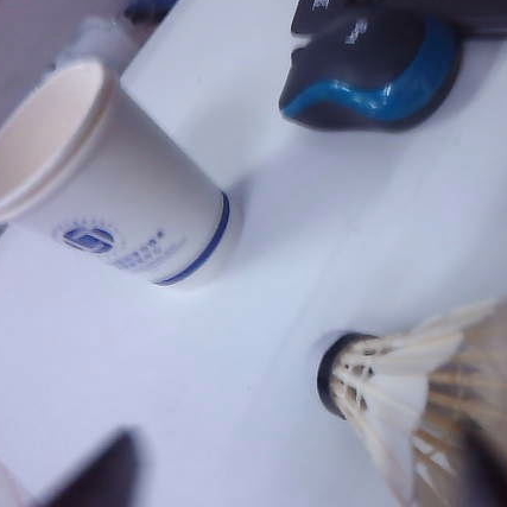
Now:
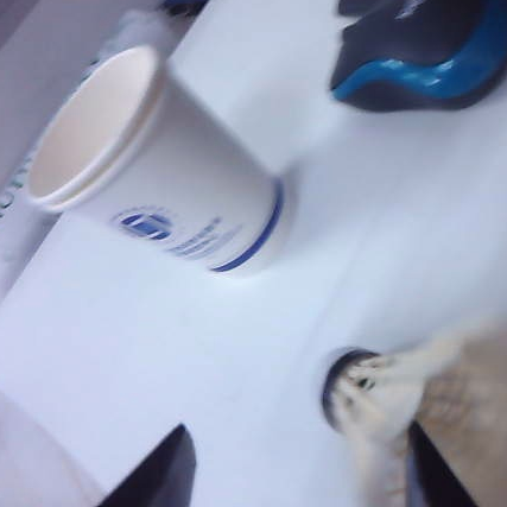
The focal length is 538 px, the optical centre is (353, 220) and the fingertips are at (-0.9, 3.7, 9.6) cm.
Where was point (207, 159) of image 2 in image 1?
[151, 174]
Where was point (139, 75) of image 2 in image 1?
[85, 92]
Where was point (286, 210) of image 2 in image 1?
[233, 224]
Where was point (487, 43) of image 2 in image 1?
[427, 69]
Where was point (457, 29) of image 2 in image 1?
[399, 55]
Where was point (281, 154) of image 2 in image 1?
[231, 169]
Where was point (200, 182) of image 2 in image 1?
[143, 196]
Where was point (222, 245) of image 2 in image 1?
[166, 258]
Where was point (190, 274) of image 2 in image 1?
[135, 286]
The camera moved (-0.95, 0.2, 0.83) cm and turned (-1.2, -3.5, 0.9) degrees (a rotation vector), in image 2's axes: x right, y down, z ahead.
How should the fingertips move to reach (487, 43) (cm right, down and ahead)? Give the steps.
Same point in image 1: (427, 69)
Lens distortion: small
Without the rotation = (427, 69) rotated by (1.2, 3.5, -0.9) degrees = (459, 54)
Disparity in x = 459 - 487 = -28 px
Pixels from centre = 459 - 353 = 106 px
Depth = (focal length * move right - pixels from centre * move ahead) / disparity = (538 * (-0.95) - 106 * 0.83) / (-28) = (-511.1 - 87.98) / (-28) = -599.08 / (-28) = 21.4 cm
Right of the camera = (x - centre x) * depth / focal length = (487 - 353) * 21.4 / 538 = 5.3 cm
Down from the camera = (y - centre y) * depth / focal length = (43 - 220) * 21.4 / 538 = -7.0 cm
From the fingertips = (right, down, depth) - fingertips = (5.3, -7.0, 21.4) - (-0.9, 3.7, 9.6) = (6.2, -10.7, 11.8) cm
Is that point where the fingertips would close? no
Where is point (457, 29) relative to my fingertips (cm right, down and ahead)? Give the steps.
Same point in image 1: (399, 55)
Lens distortion: small
Without the rotation = (399, 55) rotated by (1.2, 3.5, -0.9) degrees = (430, 40)
Disparity in x = 430 - 457 = -27 px
Pixels from centre = 430 - 353 = 77 px
Depth = (focal length * move right - pixels from centre * move ahead) / disparity = (538 * (-0.95) - 77 * 0.83) / (-27) = (-511.1 - 63.91) / (-27) = -575.01 / (-27) = 21.3 cm
Right of the camera = (x - centre x) * depth / focal length = (457 - 353) * 21.3 / 538 = 4.1 cm
Down from the camera = (y - centre y) * depth / focal length = (29 - 220) * 21.3 / 538 = -7.6 cm
From the fingertips = (right, down, depth) - fingertips = (4.1, -7.6, 21.3) - (-0.9, 3.7, 9.6) = (5.0, -11.3, 11.7) cm
Is that point where the fingertips would close? no
